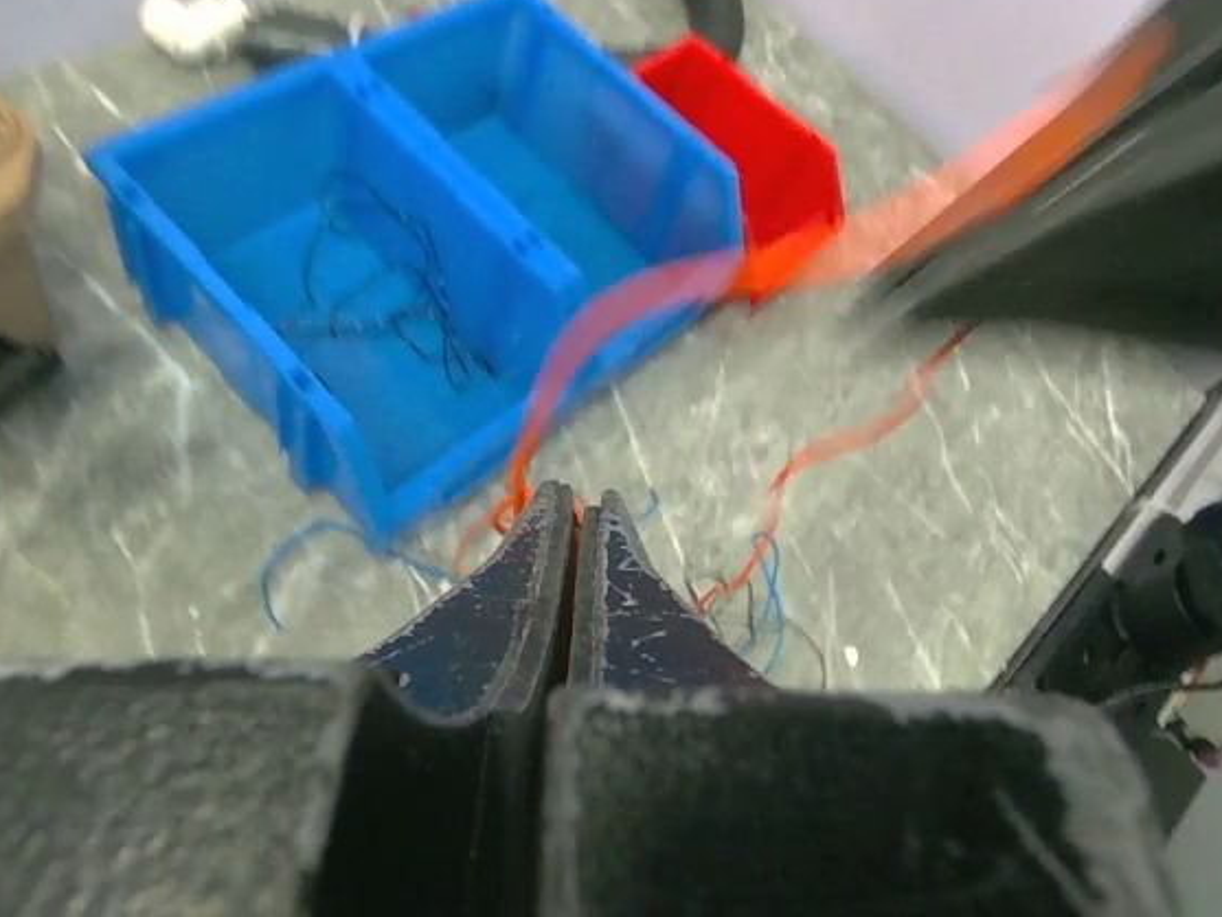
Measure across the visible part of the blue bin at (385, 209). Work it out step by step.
Actual size ≈ 30.9 cm
Edge pixels: (221, 372), (594, 45)
Apparent size = √((594 - 221)² + (372 - 45)²) = 496 px
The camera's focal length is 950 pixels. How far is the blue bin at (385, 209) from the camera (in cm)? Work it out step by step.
Distance from the camera = focal length · actual size / apparent size = 950 · 30.9 / 496 = 59.2 cm
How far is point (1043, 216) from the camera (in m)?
0.16
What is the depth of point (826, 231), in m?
0.70
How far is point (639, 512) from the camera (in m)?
0.58
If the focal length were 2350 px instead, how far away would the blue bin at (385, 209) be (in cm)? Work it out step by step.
Distance from the camera = focal length · actual size / apparent size = 2350 · 30.9 / 496 = 146.4 cm
